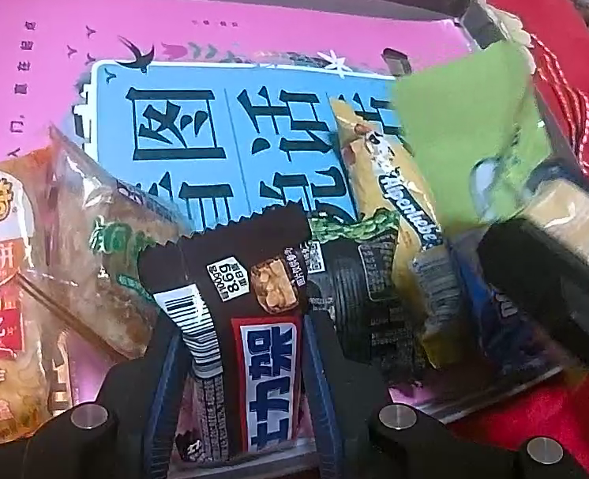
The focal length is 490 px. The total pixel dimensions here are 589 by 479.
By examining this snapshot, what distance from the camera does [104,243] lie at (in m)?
0.123

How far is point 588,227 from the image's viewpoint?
10.4cm

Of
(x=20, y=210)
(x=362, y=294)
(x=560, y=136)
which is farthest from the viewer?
(x=560, y=136)

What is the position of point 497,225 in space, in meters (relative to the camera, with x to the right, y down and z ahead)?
(0.044, -0.002, 0.100)

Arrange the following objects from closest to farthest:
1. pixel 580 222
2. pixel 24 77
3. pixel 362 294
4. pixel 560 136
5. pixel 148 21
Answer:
pixel 580 222 < pixel 362 294 < pixel 24 77 < pixel 148 21 < pixel 560 136

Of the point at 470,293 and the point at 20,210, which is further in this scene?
the point at 470,293

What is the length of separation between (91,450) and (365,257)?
110mm

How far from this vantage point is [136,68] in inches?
7.80

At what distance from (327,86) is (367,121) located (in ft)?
0.086

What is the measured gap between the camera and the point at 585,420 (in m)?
0.193

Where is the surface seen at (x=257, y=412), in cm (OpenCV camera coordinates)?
(-0.9, 4.5, 12.2)

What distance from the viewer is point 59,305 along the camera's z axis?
120mm

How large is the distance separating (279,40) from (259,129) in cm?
6.3

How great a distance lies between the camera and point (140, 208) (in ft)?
0.445

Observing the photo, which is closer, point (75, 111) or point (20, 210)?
point (20, 210)

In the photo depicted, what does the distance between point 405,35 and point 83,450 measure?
27.7 cm

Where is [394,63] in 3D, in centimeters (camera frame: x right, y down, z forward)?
(5.8, -9.8, 26.0)

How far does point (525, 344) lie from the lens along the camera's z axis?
158 mm

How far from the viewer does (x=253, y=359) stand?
11.2cm

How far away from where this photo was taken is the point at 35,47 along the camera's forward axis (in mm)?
181

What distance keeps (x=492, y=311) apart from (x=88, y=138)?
0.164 metres

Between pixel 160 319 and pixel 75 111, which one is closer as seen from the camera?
pixel 160 319
